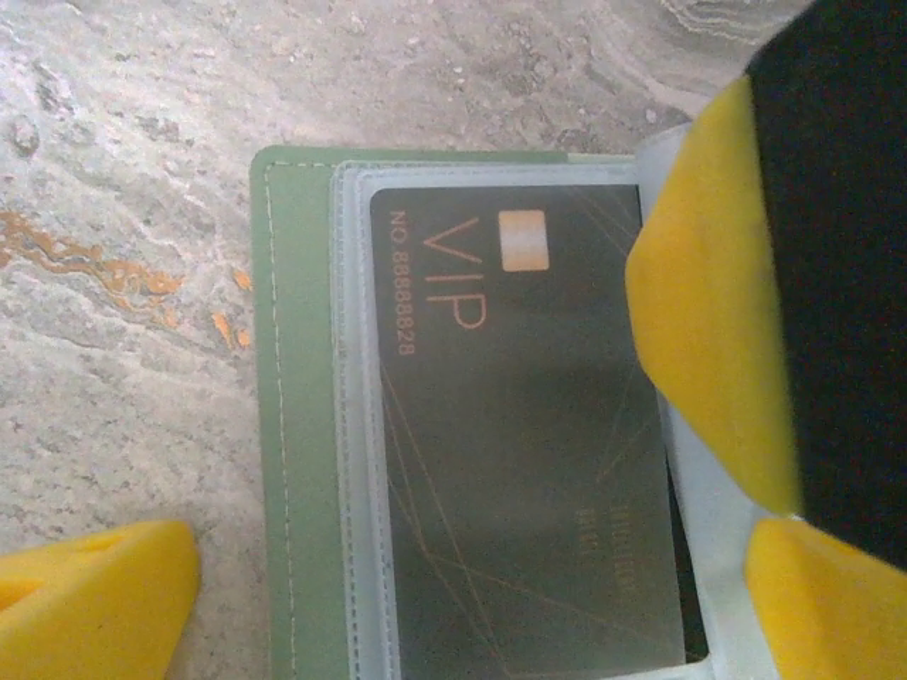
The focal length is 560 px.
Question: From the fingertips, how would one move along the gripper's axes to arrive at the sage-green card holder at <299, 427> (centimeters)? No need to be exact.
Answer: left: 3 centimeters, up: 2 centimeters and forward: 1 centimeter

